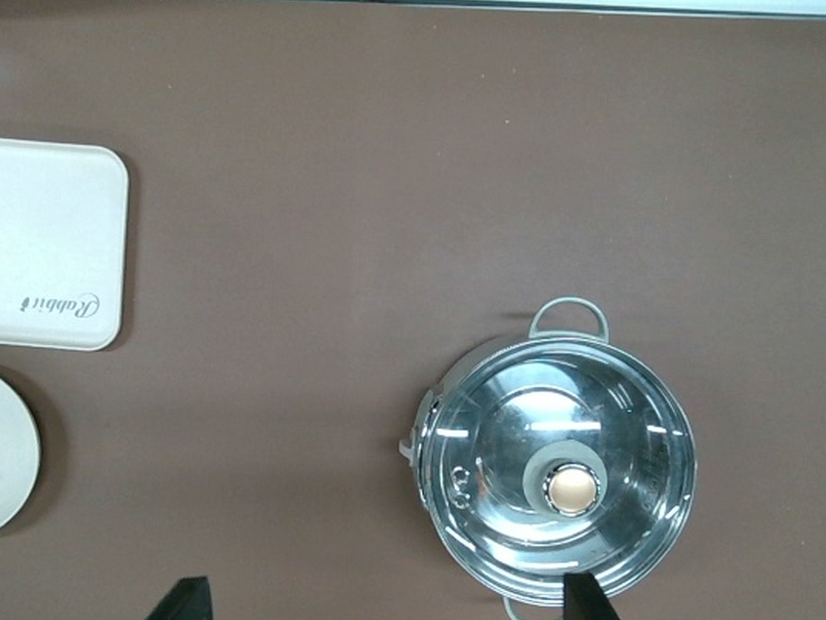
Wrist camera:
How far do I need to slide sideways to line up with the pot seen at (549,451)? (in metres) 0.115 metres to the right.
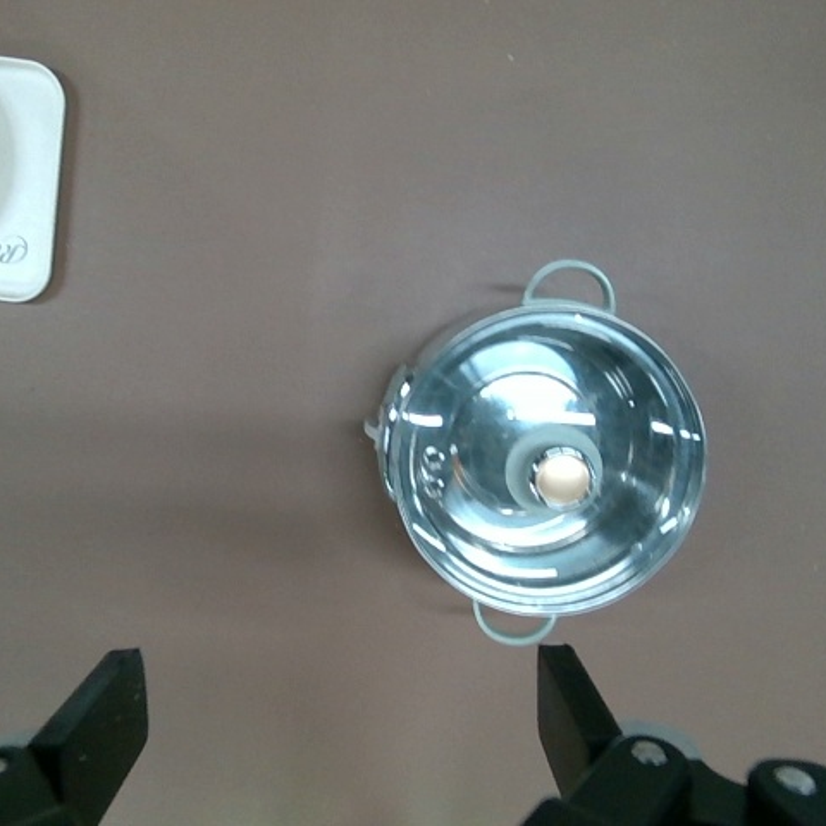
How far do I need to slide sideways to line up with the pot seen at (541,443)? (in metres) 0.124 metres to the right.
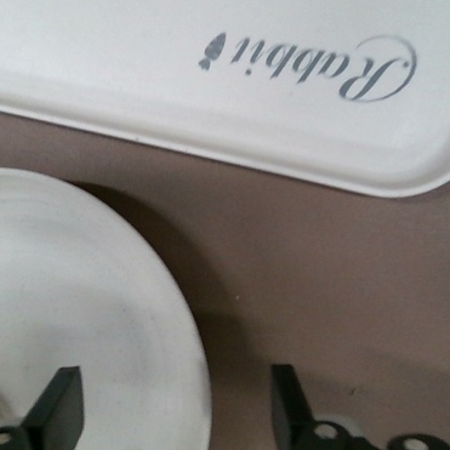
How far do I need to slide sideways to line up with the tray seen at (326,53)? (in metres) 0.060 metres to the right.
